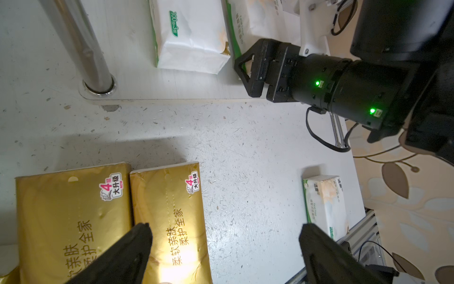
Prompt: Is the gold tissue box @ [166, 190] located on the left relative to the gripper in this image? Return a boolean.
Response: True

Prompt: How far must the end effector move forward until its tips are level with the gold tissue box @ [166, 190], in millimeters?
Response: Only counting the approach direction, the gold tissue box @ [166, 190] is forward of the fingertip plane by 82 mm.

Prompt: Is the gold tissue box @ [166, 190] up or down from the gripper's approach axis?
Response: In gripper coordinates, the vertical direction toward the gold tissue box @ [166, 190] is down.

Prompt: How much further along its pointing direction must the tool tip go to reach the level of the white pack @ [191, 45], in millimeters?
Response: Projected onto the approach axis, the distance from the fingertips to the white pack @ [191, 45] comes to 146 mm.

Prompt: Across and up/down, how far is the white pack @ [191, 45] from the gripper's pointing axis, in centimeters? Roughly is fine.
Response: In the gripper frame, pointing the fingers straight at the white pack @ [191, 45] calls for a shift of 4 cm to the left and 10 cm up.

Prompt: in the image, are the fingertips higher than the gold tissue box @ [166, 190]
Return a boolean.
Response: False.

